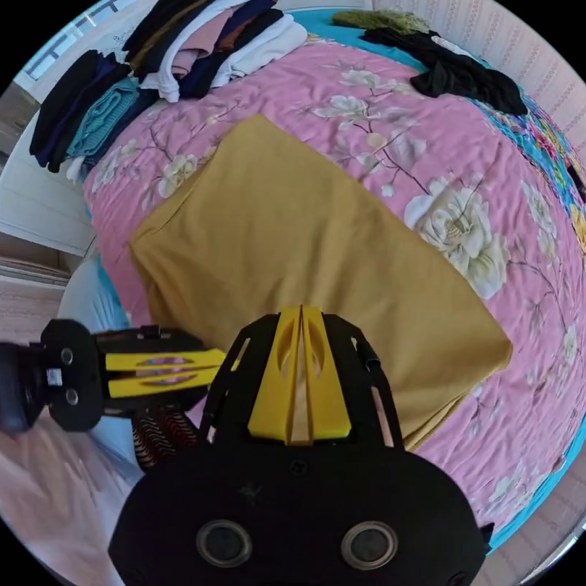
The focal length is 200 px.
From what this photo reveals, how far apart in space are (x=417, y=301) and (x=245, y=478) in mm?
238

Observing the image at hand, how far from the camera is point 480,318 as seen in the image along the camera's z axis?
189mm

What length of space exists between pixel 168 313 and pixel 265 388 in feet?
0.728

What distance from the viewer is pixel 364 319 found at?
0.697 ft

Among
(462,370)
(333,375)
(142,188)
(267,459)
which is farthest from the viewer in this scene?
(142,188)

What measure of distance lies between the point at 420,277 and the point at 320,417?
221 millimetres

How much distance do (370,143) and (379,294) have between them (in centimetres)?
23.6

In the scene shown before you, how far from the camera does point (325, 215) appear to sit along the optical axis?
23.9 cm

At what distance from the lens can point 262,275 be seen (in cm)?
23.3

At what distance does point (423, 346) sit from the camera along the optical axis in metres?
0.198

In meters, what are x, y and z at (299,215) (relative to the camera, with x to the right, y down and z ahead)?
(0.007, -0.095, 0.242)

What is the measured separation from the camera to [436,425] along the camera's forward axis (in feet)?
0.574

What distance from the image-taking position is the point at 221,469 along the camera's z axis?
39 millimetres

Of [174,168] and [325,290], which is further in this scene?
[174,168]

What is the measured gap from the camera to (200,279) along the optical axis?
0.241 m

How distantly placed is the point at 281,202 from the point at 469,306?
276 millimetres

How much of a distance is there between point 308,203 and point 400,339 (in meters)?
0.197

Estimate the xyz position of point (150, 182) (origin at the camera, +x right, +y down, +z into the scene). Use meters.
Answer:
(-0.253, -0.200, 0.281)

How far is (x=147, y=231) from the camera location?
0.264 m

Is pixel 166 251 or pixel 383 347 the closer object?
pixel 383 347

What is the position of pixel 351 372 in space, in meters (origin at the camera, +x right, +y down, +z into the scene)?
(0.023, 0.031, 0.074)

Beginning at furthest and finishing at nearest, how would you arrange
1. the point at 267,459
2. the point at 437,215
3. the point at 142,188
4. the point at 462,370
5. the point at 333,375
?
the point at 142,188, the point at 437,215, the point at 462,370, the point at 333,375, the point at 267,459

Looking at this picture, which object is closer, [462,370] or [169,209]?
[462,370]
